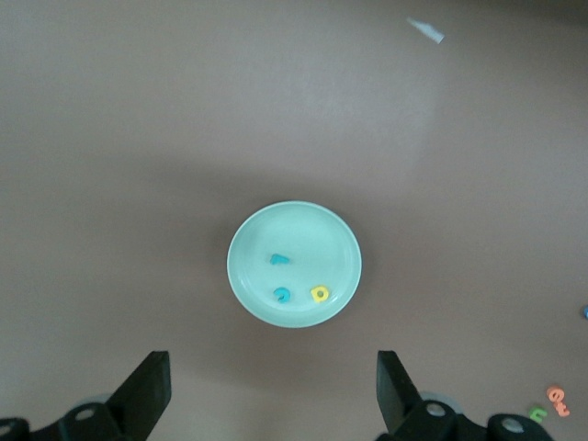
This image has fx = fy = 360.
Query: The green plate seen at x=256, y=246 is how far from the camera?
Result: 0.540 metres
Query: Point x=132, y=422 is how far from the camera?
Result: 0.117 metres
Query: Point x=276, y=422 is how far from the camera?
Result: 0.629 metres
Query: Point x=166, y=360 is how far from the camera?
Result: 0.149 metres
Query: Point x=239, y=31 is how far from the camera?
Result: 0.470 metres
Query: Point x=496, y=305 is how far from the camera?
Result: 0.571 metres
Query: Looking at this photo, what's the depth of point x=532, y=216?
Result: 0.534 metres
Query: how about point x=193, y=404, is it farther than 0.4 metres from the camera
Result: yes
